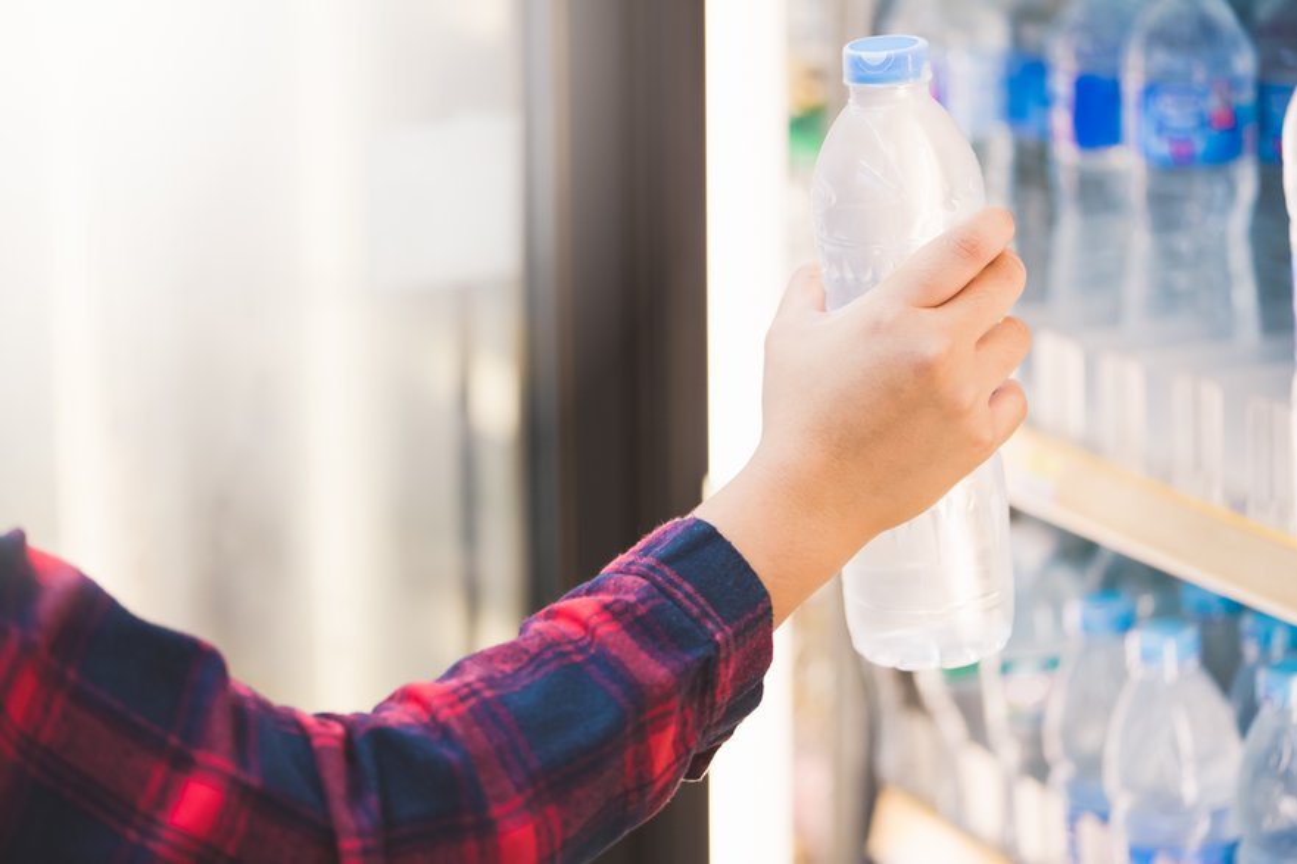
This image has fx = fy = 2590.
How long is the plastic water bottle at (860, 249) at its longest point, in m? A rough figure will do. Just the number.
0.23

What distance is the plastic water bottle at (860, 249) from the camera at, in m? A rough figure will do. Just the number.
0.94

